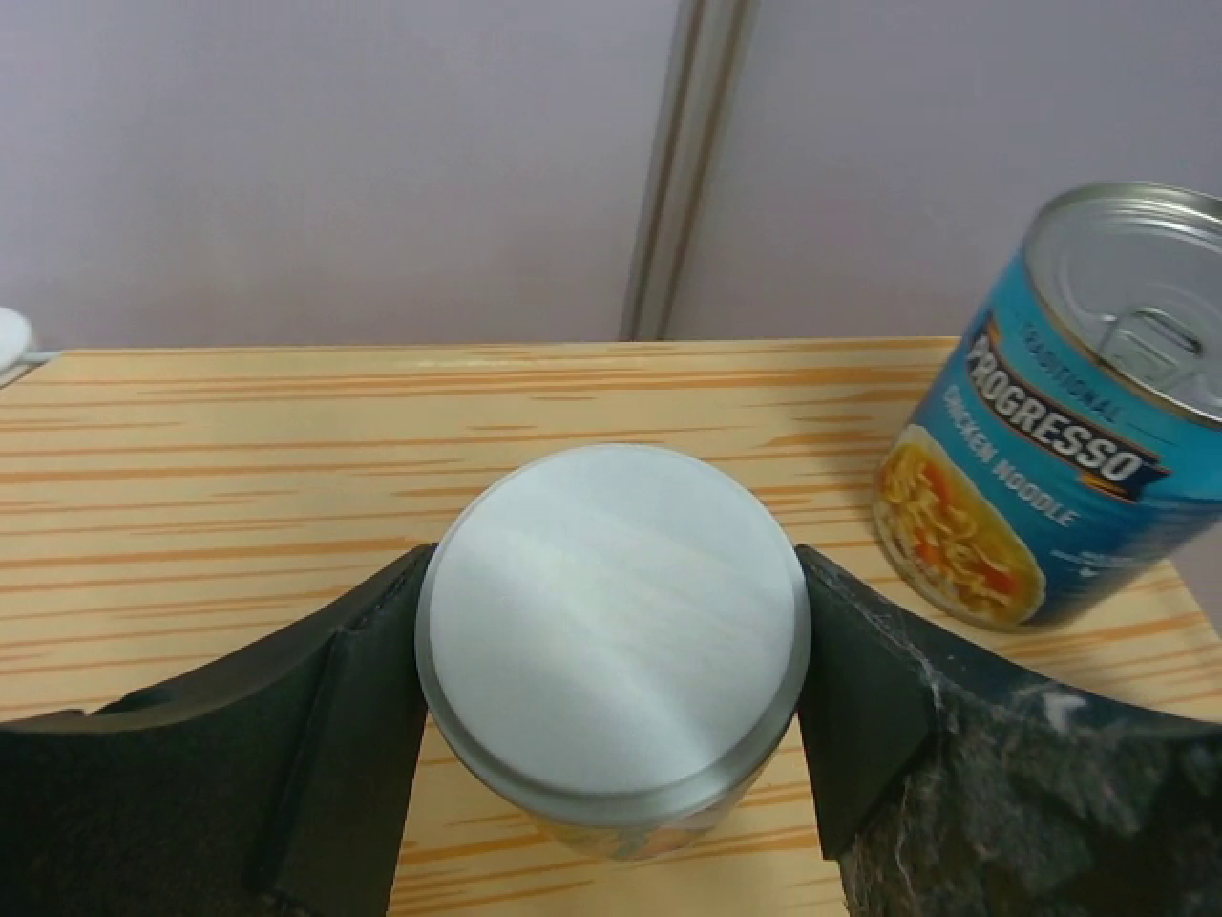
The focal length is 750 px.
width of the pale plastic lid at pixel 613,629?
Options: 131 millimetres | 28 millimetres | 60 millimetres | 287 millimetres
60 millimetres
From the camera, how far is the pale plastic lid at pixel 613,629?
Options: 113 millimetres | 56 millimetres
113 millimetres
